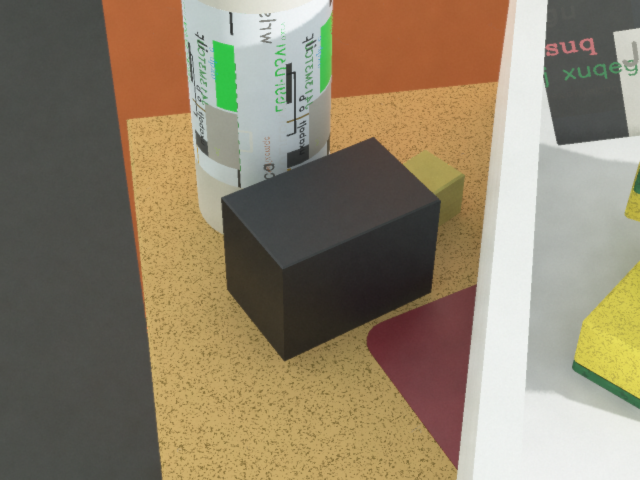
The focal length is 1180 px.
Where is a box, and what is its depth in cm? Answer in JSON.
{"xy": [329, 246], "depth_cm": 56.3}
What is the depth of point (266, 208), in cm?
58.2
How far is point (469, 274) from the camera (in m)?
0.645
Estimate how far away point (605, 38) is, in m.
0.553
